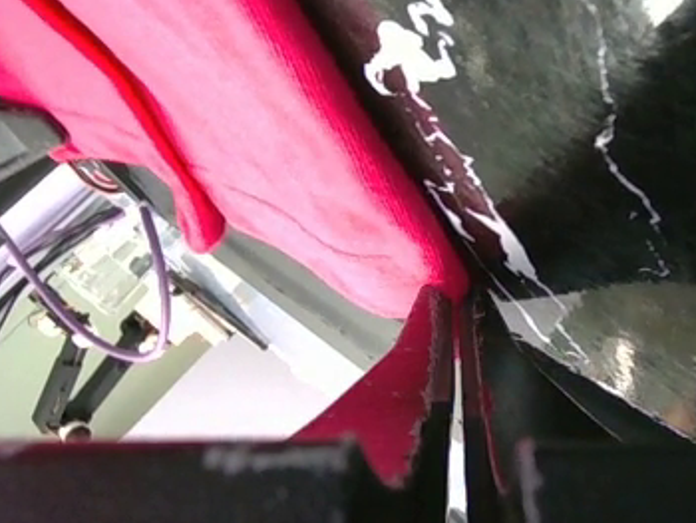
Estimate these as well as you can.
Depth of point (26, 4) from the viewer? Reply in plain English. Seen from the camera, point (26, 4) lies at a depth of 18.9 cm.
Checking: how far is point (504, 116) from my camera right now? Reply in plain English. The depth at point (504, 116) is 8.7 cm.
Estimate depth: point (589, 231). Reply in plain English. The photo places point (589, 231) at a depth of 9.4 cm.
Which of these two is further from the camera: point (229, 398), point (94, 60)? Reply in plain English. Of the pair point (229, 398) and point (94, 60), the one farther out is point (229, 398).
